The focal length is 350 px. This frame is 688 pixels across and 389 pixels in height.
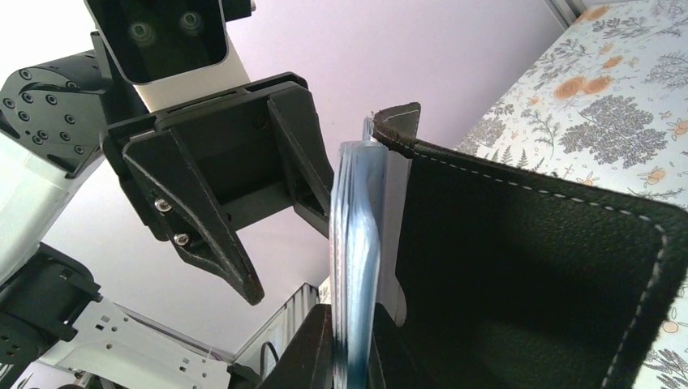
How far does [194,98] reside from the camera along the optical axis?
0.549 feet

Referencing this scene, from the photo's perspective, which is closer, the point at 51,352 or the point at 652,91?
the point at 51,352

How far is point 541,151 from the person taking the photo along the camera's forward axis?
46.7 cm

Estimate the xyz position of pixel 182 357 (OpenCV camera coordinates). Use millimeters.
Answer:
(-203, 199, 430)

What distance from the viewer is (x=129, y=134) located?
0.16 m

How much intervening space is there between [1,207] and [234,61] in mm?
247

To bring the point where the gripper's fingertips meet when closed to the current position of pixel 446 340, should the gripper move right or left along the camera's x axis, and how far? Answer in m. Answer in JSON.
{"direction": "right", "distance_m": 0.025}

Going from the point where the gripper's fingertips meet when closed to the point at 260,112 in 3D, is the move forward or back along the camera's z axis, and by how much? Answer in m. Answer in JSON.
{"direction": "forward", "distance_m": 0.070}

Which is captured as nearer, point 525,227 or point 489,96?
point 525,227

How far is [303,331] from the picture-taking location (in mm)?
74

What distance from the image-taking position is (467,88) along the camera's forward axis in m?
0.64

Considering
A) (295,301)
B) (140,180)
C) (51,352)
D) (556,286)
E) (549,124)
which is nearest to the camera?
(556,286)

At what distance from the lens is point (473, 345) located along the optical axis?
8.7 centimetres

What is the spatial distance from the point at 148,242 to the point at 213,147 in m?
0.64

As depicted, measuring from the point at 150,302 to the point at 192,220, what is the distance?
765 mm

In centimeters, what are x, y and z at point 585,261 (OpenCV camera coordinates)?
(4.8, 1.3, 6.9)

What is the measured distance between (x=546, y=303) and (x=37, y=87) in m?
0.28

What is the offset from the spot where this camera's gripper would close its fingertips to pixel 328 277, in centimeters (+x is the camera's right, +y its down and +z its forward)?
(-3.7, 13.6, 64.5)

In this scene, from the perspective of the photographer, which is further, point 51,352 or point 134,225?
point 134,225

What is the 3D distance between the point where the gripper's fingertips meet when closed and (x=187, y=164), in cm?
8.9

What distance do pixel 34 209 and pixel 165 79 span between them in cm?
21.6

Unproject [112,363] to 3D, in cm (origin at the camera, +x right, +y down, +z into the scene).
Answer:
(-25.8, 18.4, 38.2)

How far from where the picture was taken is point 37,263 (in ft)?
1.15

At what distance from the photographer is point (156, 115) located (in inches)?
6.26

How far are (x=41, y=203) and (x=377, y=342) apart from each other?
31.7cm

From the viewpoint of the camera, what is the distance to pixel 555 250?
72 mm

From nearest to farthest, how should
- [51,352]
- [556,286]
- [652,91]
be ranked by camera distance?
1. [556,286]
2. [51,352]
3. [652,91]
